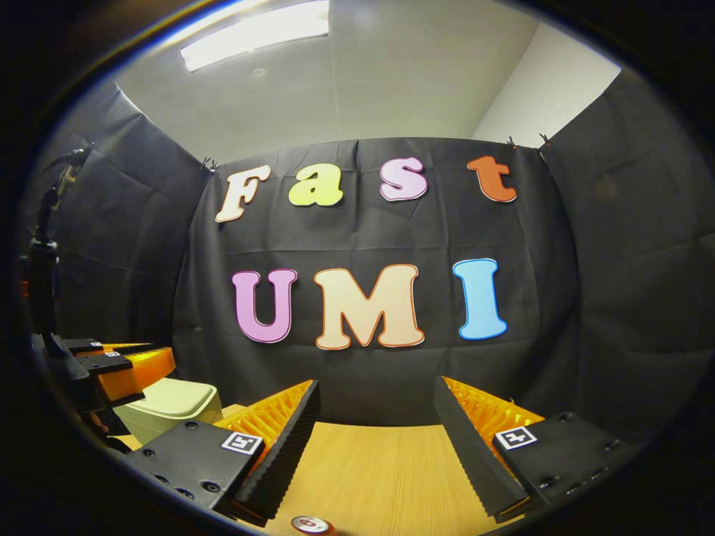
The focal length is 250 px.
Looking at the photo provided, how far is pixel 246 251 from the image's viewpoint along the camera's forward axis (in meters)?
0.886

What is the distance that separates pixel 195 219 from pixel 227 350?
2.404 feet

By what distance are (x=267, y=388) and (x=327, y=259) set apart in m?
0.573

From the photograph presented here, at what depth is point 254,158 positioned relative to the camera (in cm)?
106.6

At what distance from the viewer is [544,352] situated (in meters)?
0.611

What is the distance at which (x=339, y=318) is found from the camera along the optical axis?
0.761 meters

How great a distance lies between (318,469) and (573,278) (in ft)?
3.693

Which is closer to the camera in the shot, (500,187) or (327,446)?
(327,446)

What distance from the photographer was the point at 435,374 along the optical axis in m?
0.658

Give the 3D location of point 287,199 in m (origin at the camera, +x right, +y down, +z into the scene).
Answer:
(-0.288, -0.322, 0.947)

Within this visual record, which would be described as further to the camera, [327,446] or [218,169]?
[218,169]

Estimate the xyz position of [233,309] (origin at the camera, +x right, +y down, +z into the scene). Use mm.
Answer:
(-468, 163, 825)

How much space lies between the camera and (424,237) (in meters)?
0.807

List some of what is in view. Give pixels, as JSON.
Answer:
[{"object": "pop can", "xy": [311, 525]}]

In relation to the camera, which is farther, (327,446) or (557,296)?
(557,296)

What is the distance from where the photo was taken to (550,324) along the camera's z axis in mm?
632

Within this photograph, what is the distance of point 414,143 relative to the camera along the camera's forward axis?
1006 mm

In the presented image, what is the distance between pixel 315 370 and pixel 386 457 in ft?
1.290
